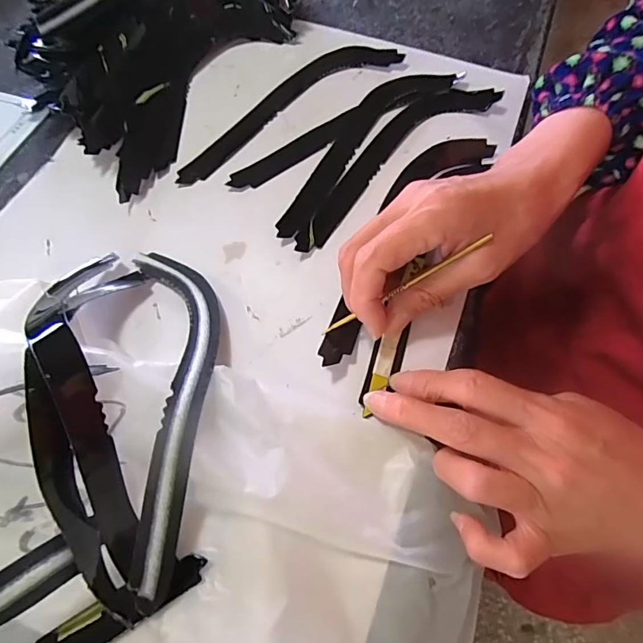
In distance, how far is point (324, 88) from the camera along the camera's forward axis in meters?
0.37

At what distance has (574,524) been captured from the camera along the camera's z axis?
206 millimetres

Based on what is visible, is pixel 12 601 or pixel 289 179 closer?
pixel 12 601

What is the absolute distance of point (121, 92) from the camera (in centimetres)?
33.9

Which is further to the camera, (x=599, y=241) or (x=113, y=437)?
(x=599, y=241)

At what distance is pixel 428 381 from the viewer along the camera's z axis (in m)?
0.24

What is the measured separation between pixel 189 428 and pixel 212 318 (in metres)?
0.07

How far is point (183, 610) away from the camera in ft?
0.67

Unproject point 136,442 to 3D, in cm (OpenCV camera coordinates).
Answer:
(-8.8, 5.7, 21.4)

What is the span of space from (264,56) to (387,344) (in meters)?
0.29

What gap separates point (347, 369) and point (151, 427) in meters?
0.11

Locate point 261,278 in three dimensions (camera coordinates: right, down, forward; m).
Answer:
(-0.038, -0.027, 0.287)

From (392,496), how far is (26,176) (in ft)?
1.11

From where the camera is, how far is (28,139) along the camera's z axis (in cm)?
35.2

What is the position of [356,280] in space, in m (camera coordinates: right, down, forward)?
(0.018, -0.021, 0.227)

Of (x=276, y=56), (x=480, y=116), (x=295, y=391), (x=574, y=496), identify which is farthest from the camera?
(x=276, y=56)

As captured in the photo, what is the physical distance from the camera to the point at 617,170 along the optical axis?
11.07 inches

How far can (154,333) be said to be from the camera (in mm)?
263

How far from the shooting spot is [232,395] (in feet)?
0.76

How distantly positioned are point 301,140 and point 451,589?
0.30 meters

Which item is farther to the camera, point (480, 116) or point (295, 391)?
point (480, 116)

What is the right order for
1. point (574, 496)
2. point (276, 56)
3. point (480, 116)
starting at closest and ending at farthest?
point (574, 496) < point (480, 116) < point (276, 56)

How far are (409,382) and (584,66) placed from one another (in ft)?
0.71
